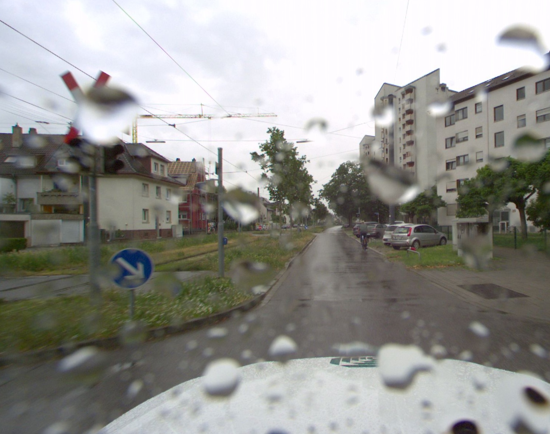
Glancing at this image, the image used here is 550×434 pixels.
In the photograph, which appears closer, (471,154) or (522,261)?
(522,261)

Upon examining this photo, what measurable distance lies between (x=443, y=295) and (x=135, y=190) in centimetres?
3816

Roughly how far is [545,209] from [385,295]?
1754cm

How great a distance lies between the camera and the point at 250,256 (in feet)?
44.7

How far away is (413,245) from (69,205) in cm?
3604

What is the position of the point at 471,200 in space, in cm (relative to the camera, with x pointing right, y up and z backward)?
(1334, 112, -2192)

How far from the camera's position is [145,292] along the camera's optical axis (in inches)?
310

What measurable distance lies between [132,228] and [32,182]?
10.8 m

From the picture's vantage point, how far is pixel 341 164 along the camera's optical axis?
77.1 meters

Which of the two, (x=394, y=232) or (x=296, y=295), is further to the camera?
(x=394, y=232)

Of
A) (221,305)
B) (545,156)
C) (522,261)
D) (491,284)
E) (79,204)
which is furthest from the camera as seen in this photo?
(79,204)

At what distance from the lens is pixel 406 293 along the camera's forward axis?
7.19 meters

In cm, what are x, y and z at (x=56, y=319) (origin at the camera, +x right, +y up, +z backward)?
(-282, -138, -557)

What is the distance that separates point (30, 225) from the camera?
33051 mm

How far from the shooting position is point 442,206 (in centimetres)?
4188

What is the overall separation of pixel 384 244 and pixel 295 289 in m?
15.2

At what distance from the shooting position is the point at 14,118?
6.67 meters

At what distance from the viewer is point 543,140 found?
29929mm

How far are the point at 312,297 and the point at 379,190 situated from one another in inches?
2714

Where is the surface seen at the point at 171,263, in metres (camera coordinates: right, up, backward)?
(-1.48, -0.71, -5.92)

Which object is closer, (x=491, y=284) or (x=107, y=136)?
(x=107, y=136)

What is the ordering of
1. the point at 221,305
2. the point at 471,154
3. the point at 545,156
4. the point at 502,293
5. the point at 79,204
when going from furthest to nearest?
the point at 79,204
the point at 471,154
the point at 545,156
the point at 502,293
the point at 221,305

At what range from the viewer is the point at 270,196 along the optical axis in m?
19.6
